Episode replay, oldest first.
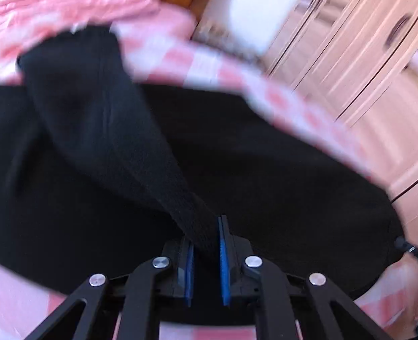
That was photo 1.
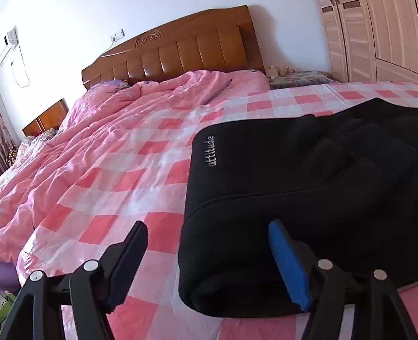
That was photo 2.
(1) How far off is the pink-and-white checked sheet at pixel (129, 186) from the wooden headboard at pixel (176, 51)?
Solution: About 1546 mm.
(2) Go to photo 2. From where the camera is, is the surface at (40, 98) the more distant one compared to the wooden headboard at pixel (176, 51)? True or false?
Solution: True.
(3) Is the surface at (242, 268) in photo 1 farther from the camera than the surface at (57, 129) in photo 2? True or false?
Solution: False.
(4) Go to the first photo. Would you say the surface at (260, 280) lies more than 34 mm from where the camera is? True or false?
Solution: True.
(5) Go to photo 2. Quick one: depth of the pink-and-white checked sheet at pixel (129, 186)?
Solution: About 319 mm.
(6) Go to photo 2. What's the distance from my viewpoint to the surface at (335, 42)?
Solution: About 1148 mm.
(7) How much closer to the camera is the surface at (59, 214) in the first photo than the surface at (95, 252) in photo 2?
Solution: 79 mm.
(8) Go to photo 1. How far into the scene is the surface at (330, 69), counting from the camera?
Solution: About 765 mm.
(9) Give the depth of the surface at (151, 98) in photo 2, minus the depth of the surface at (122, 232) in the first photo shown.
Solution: 997 mm.
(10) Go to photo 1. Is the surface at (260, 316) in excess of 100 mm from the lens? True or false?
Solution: False.
